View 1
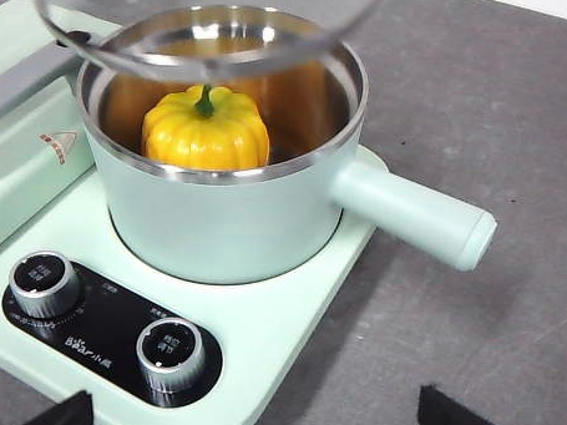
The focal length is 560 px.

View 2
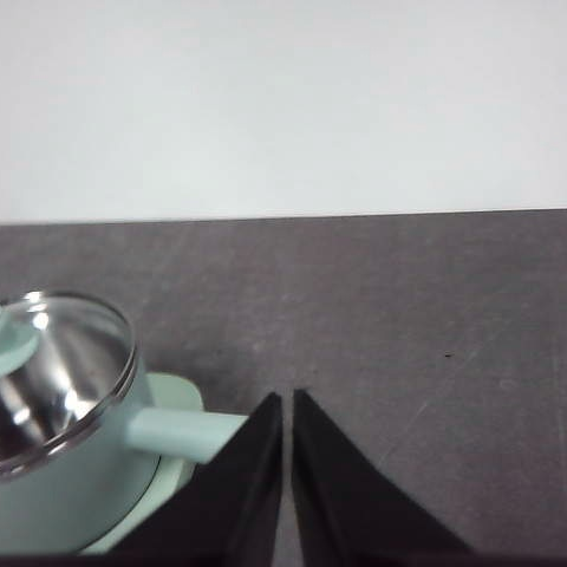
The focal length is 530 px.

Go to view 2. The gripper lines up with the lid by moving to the left.
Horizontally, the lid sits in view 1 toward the left.
